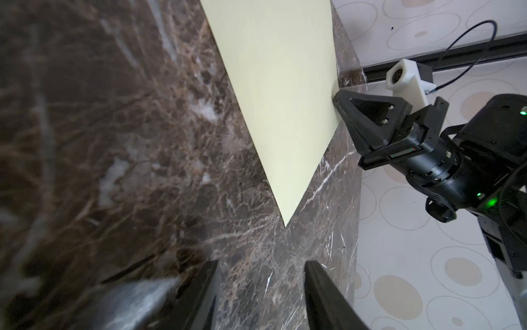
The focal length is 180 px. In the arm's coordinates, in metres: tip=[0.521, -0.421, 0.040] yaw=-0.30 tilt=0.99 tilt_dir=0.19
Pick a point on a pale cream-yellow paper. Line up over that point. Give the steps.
Pale cream-yellow paper: pixel (273, 37)
Going straight down, the gripper lands at: (230, 254)
Offset right in the picture ≈ 0.040 m
Offset up in the picture ≈ 0.133 m
Picture right, in the arm's axes = (cos(yaw), sin(yaw)) = (cos(-0.30), sin(-0.30)) = (0.955, -0.296)
Picture up, in the arm's axes = (-sin(yaw), cos(yaw)) = (0.296, 0.955)
Move = offset right × picture right + offset up × picture up = 0.040 × (0.955, -0.296) + 0.133 × (0.296, 0.955) = (0.078, 0.115) m
Target = tip + move = (0.521, -0.421) + (0.078, 0.115) = (0.599, -0.306) m
Distance to move = √(0.078² + 0.115²) = 0.139 m
Lined up already (within 0.02 m)? 0.139 ≥ 0.02, so no
